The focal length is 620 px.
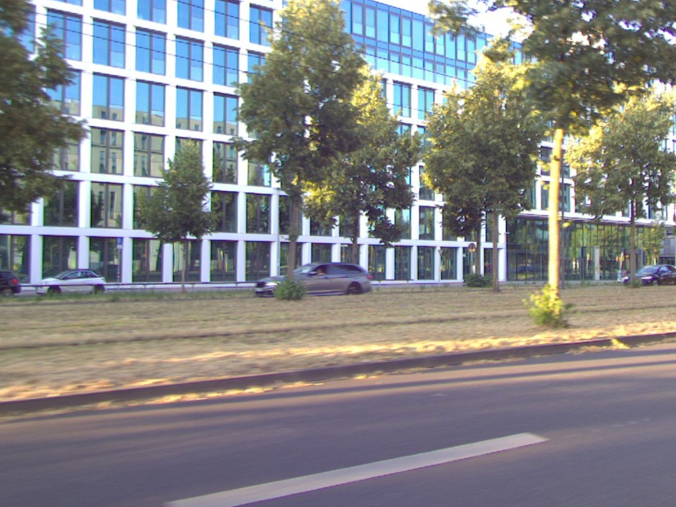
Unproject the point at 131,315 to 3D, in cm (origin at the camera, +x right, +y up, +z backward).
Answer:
(-481, -139, -1450)

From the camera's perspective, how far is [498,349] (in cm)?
893

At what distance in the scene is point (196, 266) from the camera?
44020 mm

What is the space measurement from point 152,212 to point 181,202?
4.71ft

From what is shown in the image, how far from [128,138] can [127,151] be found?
0.80m

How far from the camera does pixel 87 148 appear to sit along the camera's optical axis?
40.0 metres

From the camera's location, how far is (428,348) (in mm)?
8589

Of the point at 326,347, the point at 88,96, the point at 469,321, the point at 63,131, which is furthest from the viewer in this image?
the point at 88,96

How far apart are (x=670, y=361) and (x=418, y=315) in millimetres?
6384

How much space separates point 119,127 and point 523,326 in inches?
1419

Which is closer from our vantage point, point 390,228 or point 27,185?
point 27,185

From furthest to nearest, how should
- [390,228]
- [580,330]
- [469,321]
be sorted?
[390,228], [469,321], [580,330]

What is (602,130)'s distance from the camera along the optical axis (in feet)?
101

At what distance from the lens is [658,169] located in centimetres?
3213

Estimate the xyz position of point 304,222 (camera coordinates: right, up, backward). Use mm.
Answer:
(-2596, 2334, -48064)

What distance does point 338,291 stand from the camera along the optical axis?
22.6 m

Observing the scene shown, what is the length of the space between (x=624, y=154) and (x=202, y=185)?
20671 mm

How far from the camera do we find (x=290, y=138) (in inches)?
811

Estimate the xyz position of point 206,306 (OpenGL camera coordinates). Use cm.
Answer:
(-363, -141, -1714)

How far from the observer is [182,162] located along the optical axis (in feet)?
96.2

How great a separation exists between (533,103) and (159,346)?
7.22 m

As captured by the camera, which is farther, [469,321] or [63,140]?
[63,140]

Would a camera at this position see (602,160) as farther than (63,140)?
Yes
